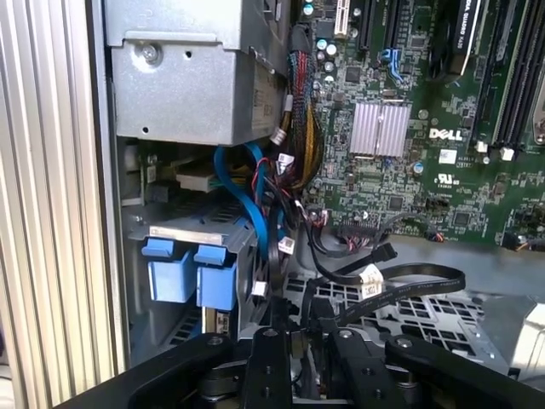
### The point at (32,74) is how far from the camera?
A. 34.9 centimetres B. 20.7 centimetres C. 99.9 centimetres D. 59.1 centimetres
A. 34.9 centimetres

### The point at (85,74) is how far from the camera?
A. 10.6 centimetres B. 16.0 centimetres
B. 16.0 centimetres

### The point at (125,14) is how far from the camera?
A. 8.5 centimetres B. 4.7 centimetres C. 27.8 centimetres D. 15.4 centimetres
D. 15.4 centimetres

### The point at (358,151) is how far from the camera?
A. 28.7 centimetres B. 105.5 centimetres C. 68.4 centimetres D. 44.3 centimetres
A. 28.7 centimetres

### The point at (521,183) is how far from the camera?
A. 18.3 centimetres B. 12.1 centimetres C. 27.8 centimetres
C. 27.8 centimetres

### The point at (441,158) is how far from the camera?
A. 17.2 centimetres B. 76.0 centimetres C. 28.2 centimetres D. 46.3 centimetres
C. 28.2 centimetres

